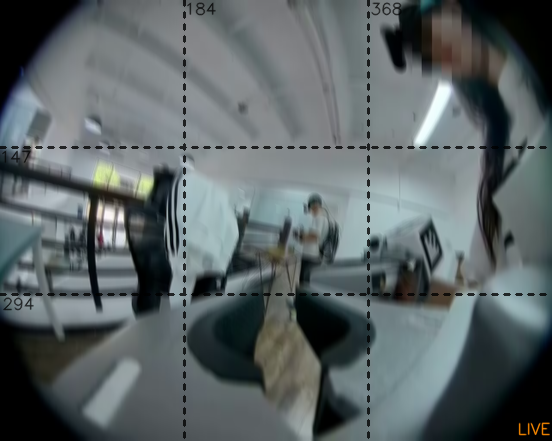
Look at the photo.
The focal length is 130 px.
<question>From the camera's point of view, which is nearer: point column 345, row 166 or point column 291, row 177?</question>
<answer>point column 345, row 166</answer>
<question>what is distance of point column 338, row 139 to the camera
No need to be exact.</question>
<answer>259 cm</answer>
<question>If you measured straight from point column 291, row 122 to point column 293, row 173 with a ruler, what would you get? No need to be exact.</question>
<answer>133 cm</answer>
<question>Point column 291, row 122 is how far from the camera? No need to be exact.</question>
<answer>281 cm</answer>
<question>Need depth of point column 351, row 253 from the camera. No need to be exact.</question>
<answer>240 cm</answer>
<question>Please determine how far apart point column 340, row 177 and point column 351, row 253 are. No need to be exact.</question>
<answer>164 cm</answer>
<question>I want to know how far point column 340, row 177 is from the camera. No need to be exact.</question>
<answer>262 cm</answer>
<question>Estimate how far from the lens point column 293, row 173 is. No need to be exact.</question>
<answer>318 cm</answer>
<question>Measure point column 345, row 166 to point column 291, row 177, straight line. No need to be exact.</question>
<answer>130 cm</answer>
